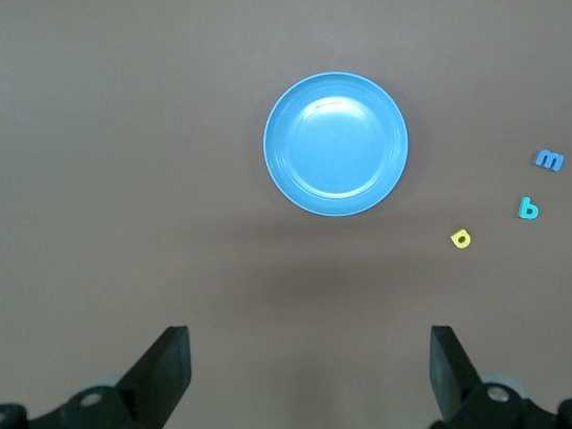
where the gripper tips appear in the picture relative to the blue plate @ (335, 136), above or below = below
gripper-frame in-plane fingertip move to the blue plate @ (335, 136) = right by 0.7 cm and up by 8.8 cm
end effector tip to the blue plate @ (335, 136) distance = 42.8 cm
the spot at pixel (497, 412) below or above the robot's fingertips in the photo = below
